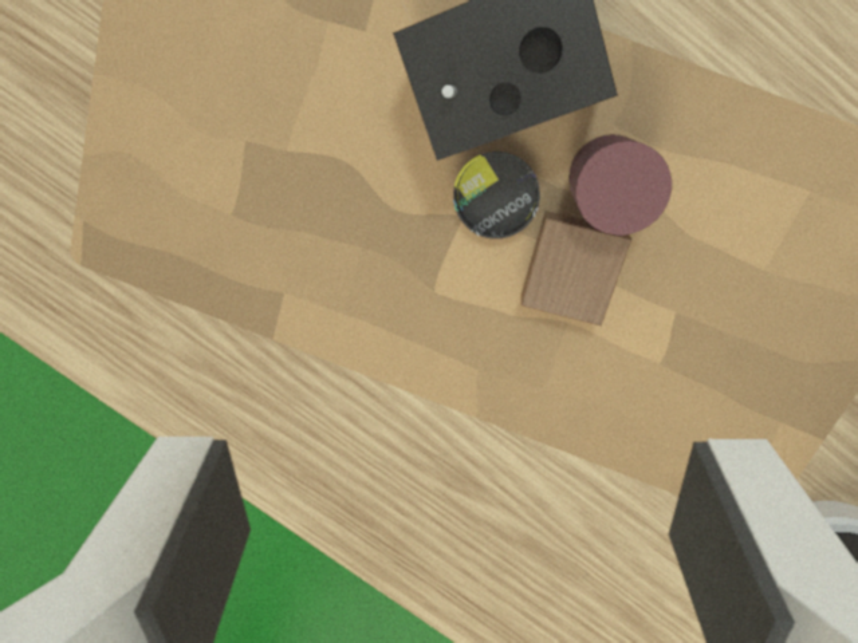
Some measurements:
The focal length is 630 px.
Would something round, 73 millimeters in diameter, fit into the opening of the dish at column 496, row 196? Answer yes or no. No
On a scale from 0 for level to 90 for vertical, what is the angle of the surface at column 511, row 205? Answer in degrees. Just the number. 0
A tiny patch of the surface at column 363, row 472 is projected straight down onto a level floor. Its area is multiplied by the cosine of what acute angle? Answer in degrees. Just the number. 0
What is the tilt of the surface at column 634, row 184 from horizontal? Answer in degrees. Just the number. 0
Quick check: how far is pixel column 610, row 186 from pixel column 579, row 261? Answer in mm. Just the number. 58
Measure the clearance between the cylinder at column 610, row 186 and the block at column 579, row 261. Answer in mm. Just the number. 5
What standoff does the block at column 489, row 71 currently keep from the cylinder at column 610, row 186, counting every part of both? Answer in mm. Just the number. 22
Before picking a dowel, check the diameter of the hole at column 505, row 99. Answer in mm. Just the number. 15
